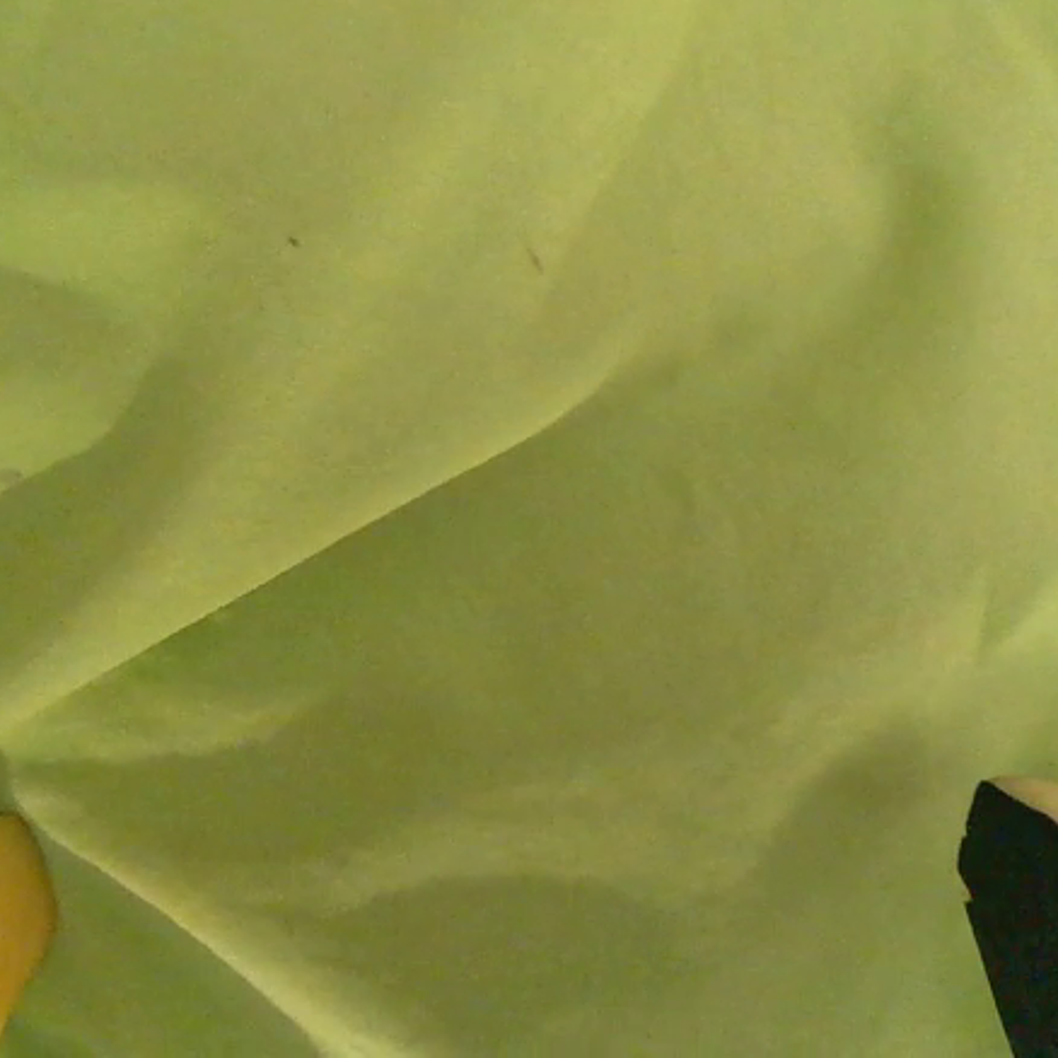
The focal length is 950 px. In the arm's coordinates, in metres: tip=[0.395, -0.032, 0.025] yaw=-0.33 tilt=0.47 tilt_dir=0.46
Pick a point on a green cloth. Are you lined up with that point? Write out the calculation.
Green cloth: pixel (474, 431)
Spot straight below the gripper: (457, 789)
Gap right in the image ≈ 0.004 m
Gap up in the image ≈ 0.038 m
Image right, in the arm's axes = (cos(yaw), sin(yaw)) = (cos(-0.33), sin(-0.33)) = (0.946, -0.324)
Image up, in the arm's axes = (-sin(yaw), cos(yaw)) = (0.324, 0.946)
Move = gap right × image right + gap up × image up = 0.004 × (0.946, -0.324) + 0.038 × (0.324, 0.946) = (0.016, 0.035) m
Target = tip + move = (0.395, -0.032) + (0.016, 0.035) = (0.411, 0.003) m
Distance to move = √(0.016² + 0.035²) = 0.038 m
Lined up (within 0.02 m)? 0.038 ≥ 0.02, so no
